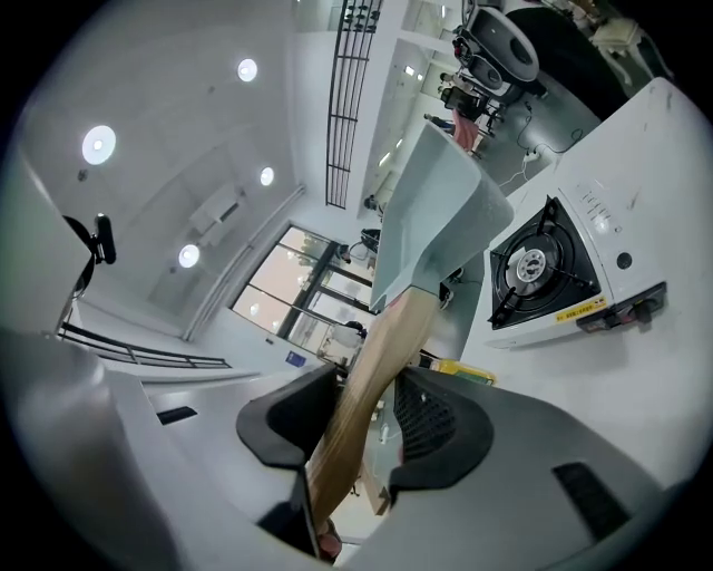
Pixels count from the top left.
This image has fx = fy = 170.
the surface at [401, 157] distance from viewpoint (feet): 14
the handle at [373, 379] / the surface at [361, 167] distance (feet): 17
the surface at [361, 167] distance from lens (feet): 13
